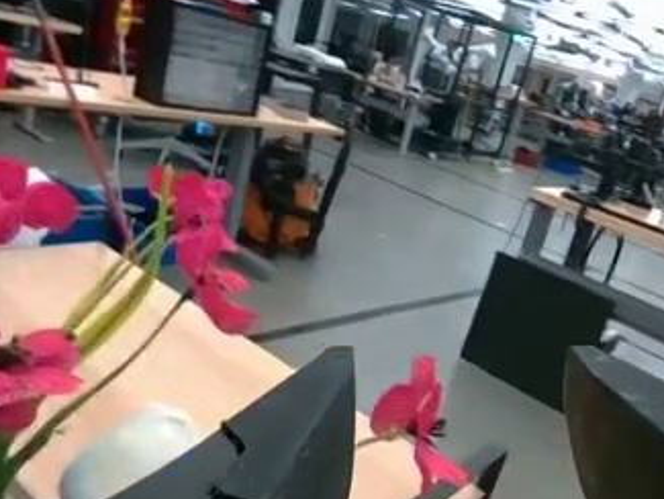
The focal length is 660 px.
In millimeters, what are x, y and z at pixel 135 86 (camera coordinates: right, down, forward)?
(-719, -601, 2529)

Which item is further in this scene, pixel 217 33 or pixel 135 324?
pixel 217 33

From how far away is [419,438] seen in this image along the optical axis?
0.603 feet

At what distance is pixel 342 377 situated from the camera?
0.091 m

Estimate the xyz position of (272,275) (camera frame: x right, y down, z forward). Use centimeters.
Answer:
(-27.5, 12.4, 320.4)

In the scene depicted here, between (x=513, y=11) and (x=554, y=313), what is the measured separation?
11.058 feet

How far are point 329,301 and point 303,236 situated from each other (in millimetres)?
497

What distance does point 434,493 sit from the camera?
31.2 cm

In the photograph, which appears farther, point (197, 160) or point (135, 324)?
point (197, 160)

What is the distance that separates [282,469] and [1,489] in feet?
0.563

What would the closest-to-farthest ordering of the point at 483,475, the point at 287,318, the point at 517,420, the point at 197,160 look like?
the point at 483,475 < the point at 517,420 < the point at 287,318 < the point at 197,160

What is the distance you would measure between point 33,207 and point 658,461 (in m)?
0.174

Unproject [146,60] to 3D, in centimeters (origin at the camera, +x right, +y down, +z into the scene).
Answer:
(-67.1, -68.8, 248.7)

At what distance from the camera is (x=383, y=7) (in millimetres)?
5334

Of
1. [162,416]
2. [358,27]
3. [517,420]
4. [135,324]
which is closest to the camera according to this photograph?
[162,416]

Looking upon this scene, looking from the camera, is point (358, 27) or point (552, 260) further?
point (358, 27)

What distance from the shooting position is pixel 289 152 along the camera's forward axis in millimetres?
3402

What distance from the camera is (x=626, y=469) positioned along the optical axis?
7.9 cm

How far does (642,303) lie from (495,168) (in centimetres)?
311.7

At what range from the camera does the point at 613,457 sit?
0.082m

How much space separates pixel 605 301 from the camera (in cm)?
243.6

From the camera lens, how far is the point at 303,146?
3454 millimetres

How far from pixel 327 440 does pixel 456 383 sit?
2646 mm
